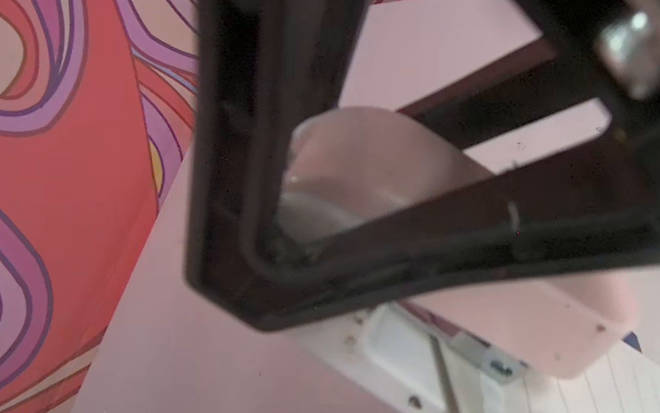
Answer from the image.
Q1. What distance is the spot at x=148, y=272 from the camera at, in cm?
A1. The depth is 59.0 cm.

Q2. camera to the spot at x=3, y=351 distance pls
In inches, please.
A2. Maybe 20.8 in.

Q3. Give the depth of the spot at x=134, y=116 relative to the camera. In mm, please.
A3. The depth is 636 mm.

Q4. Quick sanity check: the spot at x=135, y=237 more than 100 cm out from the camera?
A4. No.

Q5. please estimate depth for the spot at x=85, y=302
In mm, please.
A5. I'd say 582 mm.

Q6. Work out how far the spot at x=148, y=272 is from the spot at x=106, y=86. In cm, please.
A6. The distance is about 17.9 cm.

